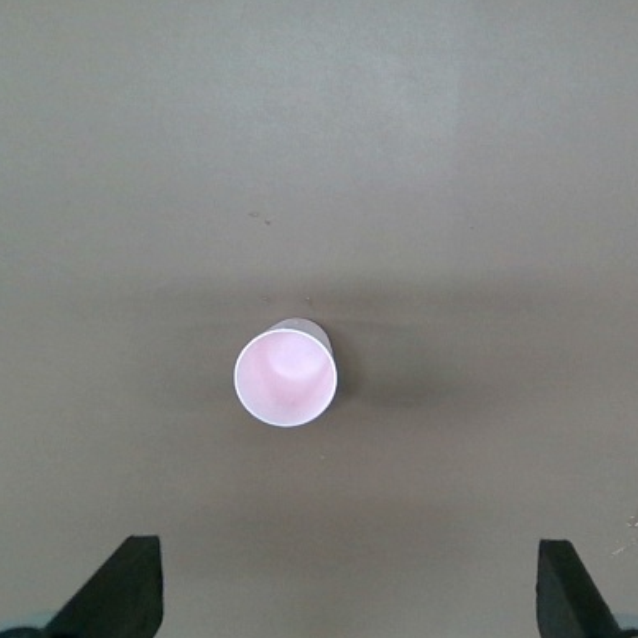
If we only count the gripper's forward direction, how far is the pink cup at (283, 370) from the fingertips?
The pink cup at (283, 370): 38.6 centimeters.
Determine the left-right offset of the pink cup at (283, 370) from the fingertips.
Around 8.5 centimeters to the left.
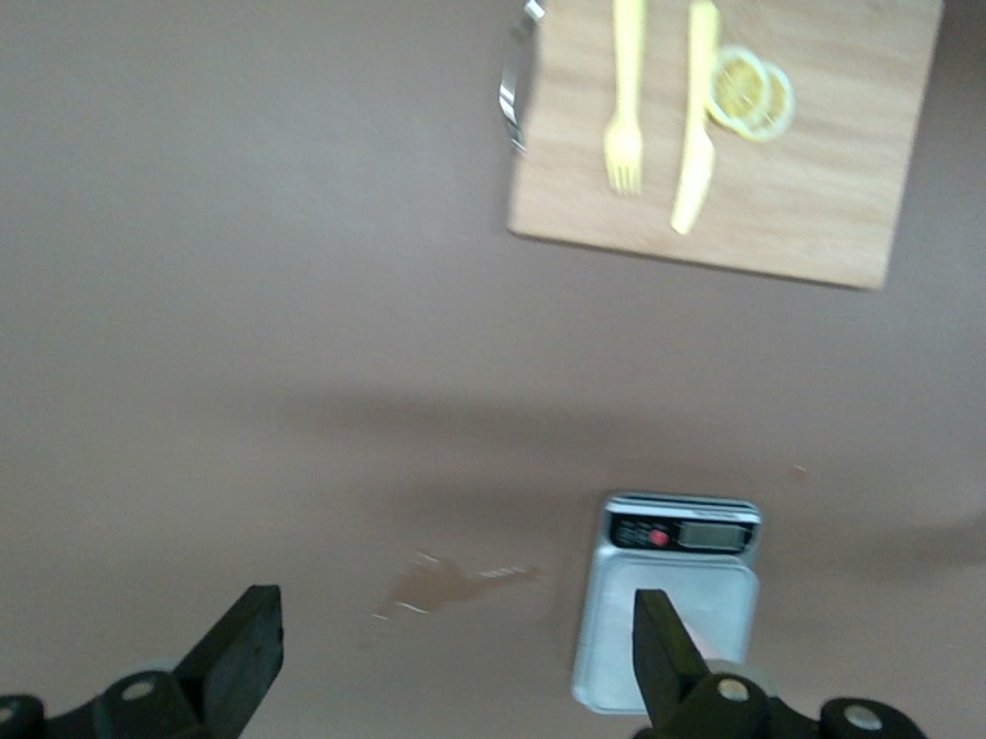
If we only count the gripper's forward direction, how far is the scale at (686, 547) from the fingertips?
The scale at (686, 547): 34.2 centimeters.
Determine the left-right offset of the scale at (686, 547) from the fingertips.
Around 17.3 centimeters to the right.
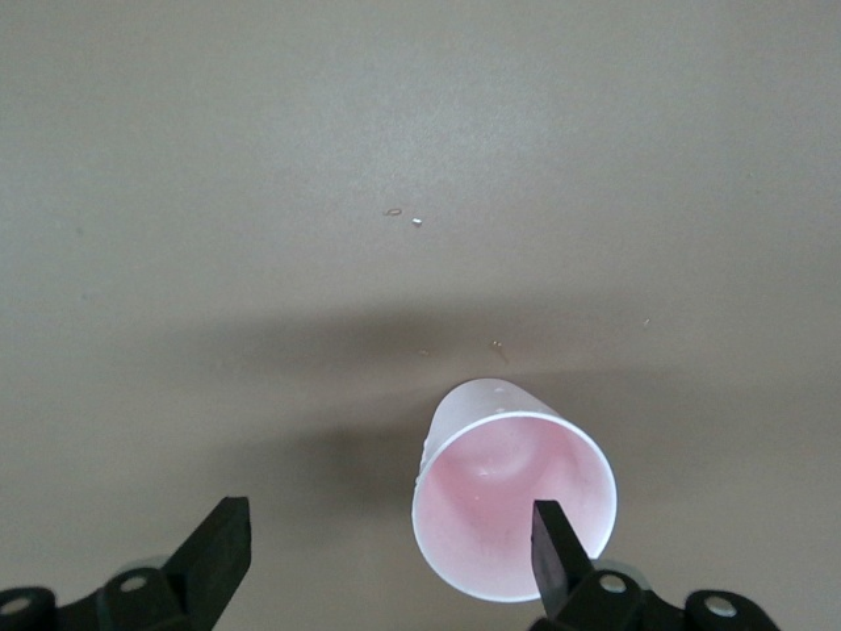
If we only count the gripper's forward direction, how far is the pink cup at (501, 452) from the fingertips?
The pink cup at (501, 452): 10.0 centimeters.
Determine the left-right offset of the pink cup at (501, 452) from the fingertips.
Around 5.0 centimeters to the right.
